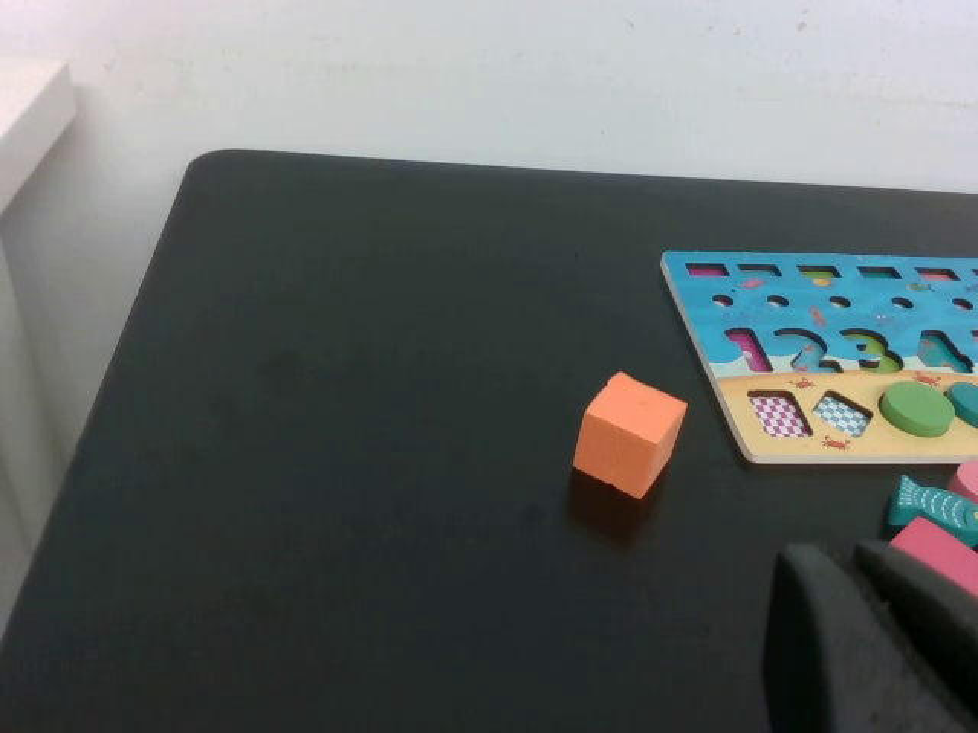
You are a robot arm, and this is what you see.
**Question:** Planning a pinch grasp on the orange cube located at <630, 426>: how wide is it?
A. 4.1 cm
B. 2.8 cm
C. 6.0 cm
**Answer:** A

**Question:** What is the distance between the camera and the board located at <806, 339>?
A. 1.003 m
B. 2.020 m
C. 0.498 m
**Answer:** C

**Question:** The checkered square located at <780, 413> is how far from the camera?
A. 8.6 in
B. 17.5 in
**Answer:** B

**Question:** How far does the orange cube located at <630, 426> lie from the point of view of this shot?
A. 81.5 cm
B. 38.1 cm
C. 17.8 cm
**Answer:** B

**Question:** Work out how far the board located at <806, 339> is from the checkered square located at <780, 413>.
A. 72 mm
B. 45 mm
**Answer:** A

